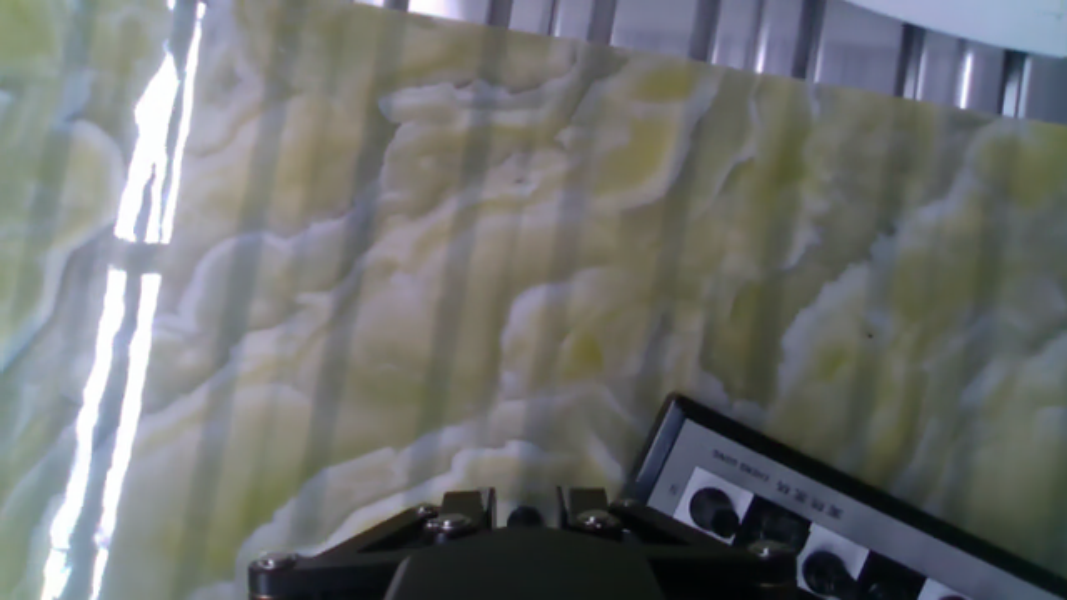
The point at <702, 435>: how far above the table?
0.016 m
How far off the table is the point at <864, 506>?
0.015 m
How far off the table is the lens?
0.287 m
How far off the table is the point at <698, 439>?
0.016 m
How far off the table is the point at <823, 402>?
0.000 m
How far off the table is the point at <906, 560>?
0.016 m
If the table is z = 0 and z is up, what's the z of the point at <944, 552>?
0.015 m
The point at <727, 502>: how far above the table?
0.017 m
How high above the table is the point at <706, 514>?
0.018 m
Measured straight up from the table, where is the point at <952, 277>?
0.000 m
